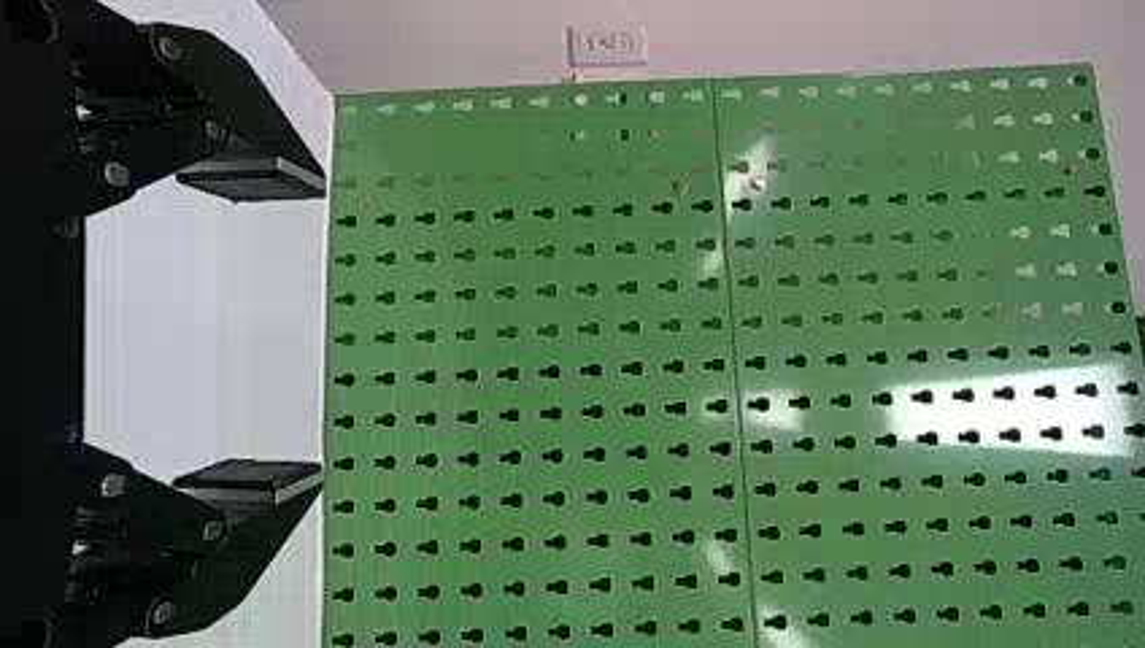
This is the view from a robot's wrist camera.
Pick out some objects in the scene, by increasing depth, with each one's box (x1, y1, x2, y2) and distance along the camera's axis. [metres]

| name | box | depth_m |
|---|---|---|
| green metal pegboard | [324, 68, 1145, 645] | 0.720 |
| white wall socket | [567, 27, 648, 68] | 0.930 |

